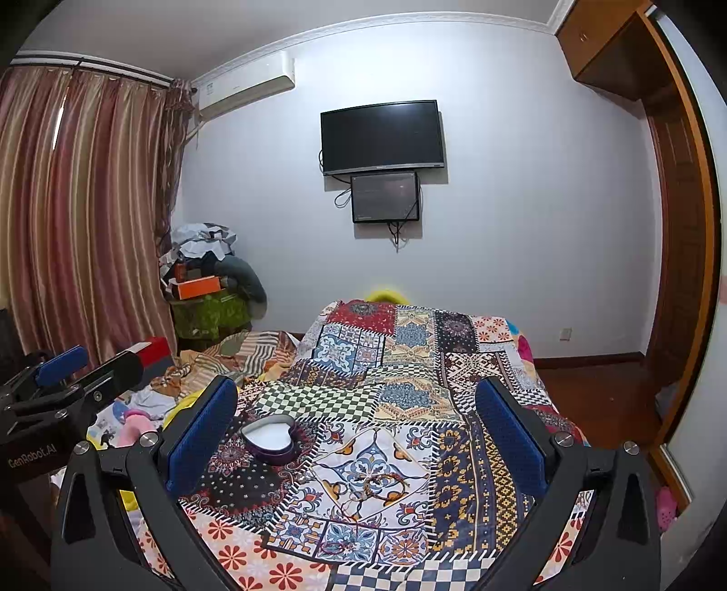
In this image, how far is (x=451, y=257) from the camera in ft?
5.240

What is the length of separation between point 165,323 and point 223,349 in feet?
2.622

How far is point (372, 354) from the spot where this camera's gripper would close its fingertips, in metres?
0.756

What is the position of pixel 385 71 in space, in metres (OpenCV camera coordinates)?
(0.200, -1.485, 1.367)

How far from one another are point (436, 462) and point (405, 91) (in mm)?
1867

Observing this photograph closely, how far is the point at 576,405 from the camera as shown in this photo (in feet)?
3.821

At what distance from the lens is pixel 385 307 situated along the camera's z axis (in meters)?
1.071

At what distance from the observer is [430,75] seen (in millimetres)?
1307

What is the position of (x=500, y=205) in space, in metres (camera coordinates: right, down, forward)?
(0.861, -0.563, 1.432)

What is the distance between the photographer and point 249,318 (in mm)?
2014

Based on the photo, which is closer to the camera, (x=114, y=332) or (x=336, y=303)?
(x=336, y=303)

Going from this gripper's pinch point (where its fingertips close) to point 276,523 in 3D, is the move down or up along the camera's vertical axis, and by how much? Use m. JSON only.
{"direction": "down", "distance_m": 0.249}

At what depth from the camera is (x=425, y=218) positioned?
1578mm

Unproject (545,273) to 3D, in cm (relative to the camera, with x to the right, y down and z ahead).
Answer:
(118.6, -16.7, 145.6)

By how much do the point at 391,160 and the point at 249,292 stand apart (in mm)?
1278

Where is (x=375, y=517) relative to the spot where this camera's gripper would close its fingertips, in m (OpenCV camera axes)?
(0.027, 0.248, 0.159)

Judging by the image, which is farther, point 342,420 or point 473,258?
point 473,258

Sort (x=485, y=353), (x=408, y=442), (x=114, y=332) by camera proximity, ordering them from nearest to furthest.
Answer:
(x=408, y=442)
(x=485, y=353)
(x=114, y=332)

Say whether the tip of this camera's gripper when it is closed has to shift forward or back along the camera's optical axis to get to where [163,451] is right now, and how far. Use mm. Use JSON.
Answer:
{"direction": "back", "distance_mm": 70}

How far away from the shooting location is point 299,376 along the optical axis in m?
0.752

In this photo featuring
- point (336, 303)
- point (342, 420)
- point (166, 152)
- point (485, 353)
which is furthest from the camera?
point (166, 152)

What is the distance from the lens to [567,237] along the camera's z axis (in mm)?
1352

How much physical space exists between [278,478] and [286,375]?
0.466 meters

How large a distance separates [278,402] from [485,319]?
778mm

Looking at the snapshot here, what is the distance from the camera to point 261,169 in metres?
1.756

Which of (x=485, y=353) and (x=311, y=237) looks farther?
(x=311, y=237)

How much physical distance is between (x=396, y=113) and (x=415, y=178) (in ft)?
1.429
